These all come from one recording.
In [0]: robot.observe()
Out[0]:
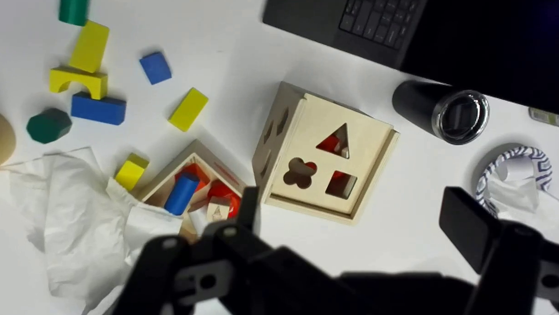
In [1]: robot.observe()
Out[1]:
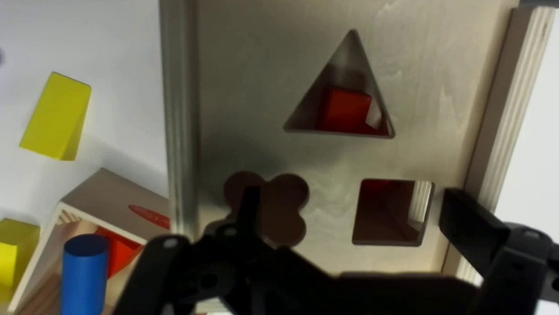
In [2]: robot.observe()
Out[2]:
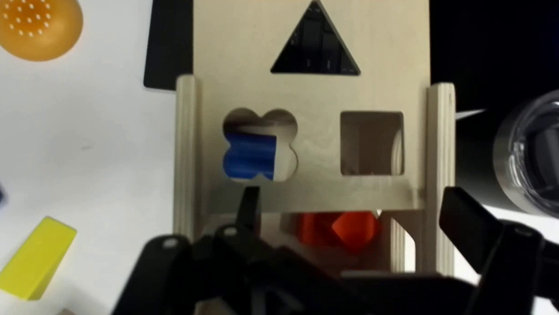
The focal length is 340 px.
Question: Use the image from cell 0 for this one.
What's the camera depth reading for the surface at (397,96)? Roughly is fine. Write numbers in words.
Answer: Fifty-three centimetres

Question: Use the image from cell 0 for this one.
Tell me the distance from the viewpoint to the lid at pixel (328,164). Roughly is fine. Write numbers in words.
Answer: Forty-two centimetres

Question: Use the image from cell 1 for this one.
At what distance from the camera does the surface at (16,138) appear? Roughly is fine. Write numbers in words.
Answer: Twenty-six centimetres

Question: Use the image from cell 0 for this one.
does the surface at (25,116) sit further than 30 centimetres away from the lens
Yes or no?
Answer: Yes

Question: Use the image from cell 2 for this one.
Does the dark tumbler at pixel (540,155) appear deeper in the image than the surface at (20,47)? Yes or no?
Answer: No

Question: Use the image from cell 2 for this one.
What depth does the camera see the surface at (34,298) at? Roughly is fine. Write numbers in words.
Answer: Twenty-seven centimetres

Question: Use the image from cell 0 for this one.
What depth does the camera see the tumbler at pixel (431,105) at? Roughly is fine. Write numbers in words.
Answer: Forty-five centimetres

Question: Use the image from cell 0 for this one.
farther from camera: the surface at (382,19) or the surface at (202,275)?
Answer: The surface at (382,19)

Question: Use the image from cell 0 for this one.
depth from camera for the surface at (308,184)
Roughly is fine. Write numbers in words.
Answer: Forty-three centimetres

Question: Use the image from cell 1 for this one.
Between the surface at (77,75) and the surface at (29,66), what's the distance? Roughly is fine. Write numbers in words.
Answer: Three centimetres

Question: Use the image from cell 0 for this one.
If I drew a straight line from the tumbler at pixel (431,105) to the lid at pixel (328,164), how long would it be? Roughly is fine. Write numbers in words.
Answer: Seventeen centimetres

